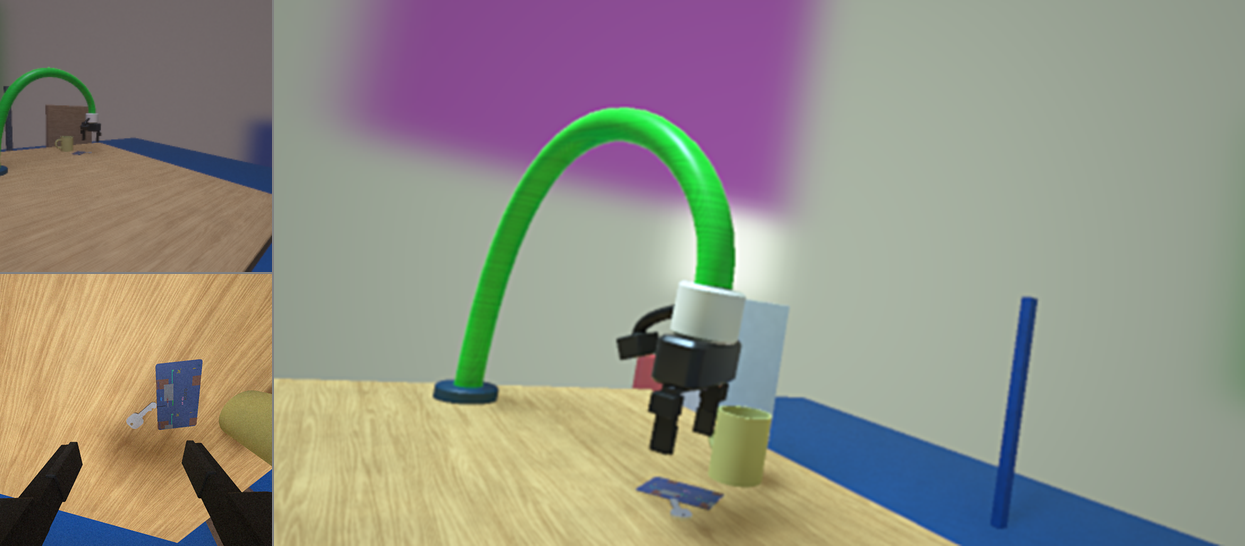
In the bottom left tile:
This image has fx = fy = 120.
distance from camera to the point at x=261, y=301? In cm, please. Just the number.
11.8
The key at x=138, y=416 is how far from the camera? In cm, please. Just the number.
15.2
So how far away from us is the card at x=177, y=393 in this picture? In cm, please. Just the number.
14.7
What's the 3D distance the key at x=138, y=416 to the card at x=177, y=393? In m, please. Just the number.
0.056
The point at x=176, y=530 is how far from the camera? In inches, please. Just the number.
10.2
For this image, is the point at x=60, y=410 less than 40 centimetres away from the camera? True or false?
True
